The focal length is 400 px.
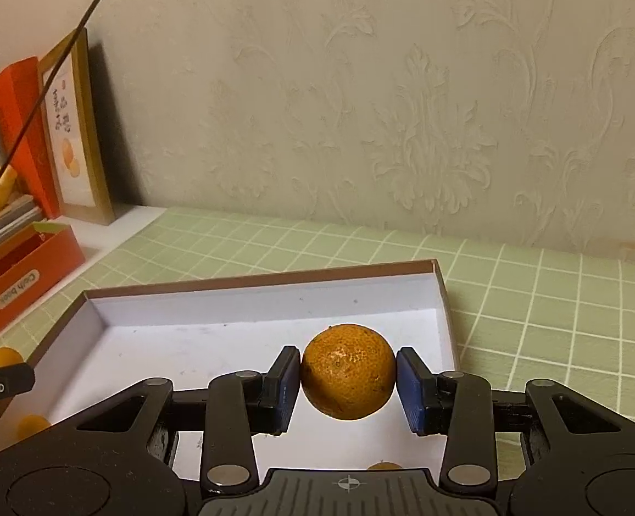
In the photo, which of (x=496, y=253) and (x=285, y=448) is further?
(x=496, y=253)

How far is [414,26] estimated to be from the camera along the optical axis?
0.322 m

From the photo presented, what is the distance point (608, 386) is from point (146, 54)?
26.10 inches

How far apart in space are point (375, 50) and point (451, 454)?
1.229ft

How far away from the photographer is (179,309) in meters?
0.346

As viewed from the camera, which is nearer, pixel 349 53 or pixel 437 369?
pixel 437 369

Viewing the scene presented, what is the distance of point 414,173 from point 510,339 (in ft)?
0.668

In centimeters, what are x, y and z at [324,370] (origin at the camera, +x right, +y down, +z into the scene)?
(0.2, 3.6, 12.8)

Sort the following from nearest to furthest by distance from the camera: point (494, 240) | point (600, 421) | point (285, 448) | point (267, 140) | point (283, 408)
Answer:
point (600, 421), point (283, 408), point (285, 448), point (494, 240), point (267, 140)

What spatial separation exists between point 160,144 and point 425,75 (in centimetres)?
43.2

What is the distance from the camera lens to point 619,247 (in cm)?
31.4

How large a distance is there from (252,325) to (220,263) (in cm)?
12.2

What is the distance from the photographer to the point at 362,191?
44.8 cm

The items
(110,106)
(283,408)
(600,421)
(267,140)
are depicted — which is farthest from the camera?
(110,106)

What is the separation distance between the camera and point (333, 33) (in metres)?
0.367

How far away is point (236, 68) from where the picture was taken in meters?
0.451

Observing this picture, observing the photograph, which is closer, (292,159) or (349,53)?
(349,53)

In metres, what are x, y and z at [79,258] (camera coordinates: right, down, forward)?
(-0.347, 0.001, 0.529)

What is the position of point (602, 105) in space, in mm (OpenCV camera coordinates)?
(236, -129, 266)

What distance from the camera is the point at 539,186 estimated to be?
336 mm

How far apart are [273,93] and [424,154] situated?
18.8 cm

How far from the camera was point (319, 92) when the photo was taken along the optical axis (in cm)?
41.2

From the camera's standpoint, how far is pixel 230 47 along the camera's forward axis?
439 mm
